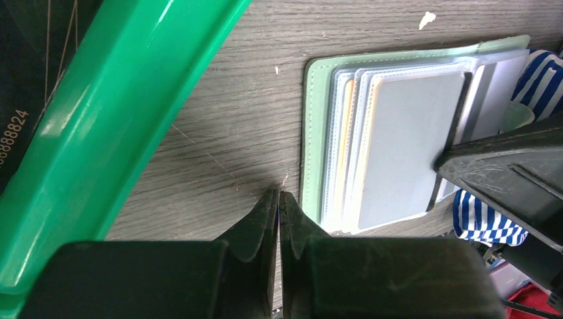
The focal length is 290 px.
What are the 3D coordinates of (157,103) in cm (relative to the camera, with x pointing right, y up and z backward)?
(-3.0, 1.4, -7.0)

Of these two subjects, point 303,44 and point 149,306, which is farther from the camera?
point 303,44

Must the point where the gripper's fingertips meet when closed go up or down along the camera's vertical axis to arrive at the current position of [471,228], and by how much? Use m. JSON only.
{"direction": "down", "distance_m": 0.039}

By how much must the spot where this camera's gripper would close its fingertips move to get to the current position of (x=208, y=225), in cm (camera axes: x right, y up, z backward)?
(-3.3, -1.4, 0.9)

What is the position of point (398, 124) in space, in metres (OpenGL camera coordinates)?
(0.061, 0.019, -0.149)

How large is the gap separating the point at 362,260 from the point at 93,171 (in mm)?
62

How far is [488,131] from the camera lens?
182 mm

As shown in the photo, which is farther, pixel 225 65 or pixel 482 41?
pixel 482 41

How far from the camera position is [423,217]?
0.786ft

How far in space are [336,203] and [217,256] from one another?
13.4cm

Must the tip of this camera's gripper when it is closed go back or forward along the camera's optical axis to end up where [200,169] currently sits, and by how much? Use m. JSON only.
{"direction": "back", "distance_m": 0.026}

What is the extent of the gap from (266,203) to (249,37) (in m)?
0.065

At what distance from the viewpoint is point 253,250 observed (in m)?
0.072

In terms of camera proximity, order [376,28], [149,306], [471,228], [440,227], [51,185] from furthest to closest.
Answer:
[440,227], [471,228], [376,28], [51,185], [149,306]

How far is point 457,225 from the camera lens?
250 millimetres

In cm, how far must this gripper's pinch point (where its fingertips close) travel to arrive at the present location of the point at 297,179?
1.4

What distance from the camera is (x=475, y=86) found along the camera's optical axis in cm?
15.9

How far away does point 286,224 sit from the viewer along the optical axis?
0.096m

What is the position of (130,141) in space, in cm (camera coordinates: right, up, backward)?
(-3.7, 0.5, -7.0)

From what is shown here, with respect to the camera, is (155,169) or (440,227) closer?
(155,169)

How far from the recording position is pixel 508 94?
17.6cm

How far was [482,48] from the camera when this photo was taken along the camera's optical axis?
0.162 metres

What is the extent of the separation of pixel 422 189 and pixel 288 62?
0.401 feet

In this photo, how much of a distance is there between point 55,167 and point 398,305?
0.065 m

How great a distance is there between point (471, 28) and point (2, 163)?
210 millimetres

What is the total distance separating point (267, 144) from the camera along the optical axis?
5.21 inches

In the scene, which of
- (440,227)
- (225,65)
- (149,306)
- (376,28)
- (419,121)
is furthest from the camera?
(440,227)
